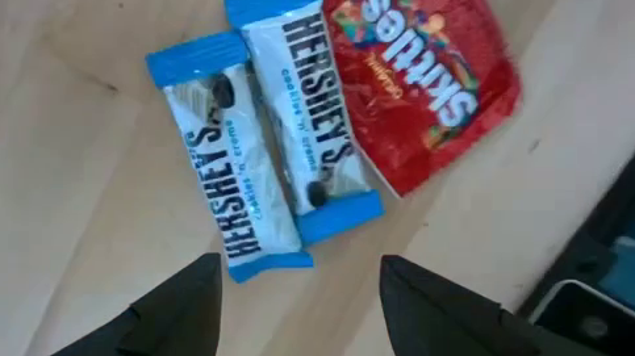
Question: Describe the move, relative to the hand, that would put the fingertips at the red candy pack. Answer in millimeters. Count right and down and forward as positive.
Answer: (51, -43, 65)

